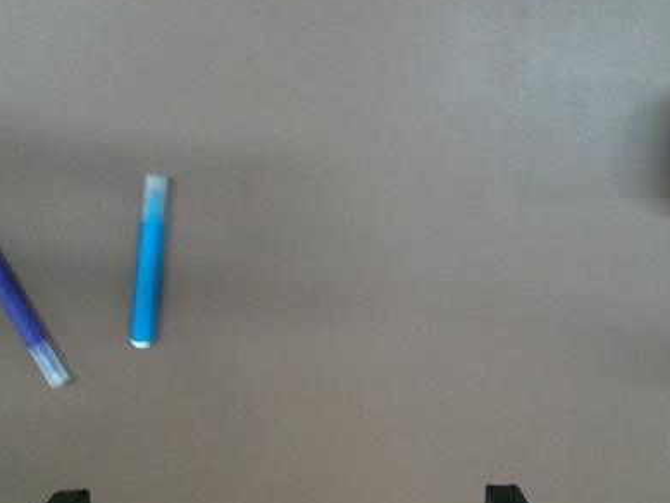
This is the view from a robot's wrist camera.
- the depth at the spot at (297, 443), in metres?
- ~0.532 metres.
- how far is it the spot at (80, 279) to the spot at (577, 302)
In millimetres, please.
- ~378 millimetres.
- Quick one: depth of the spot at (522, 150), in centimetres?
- ~47.7 centimetres.
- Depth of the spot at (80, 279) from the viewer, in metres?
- ~0.511 metres.
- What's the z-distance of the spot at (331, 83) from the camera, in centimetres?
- ~47.3 centimetres.
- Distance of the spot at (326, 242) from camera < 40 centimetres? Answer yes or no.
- No.
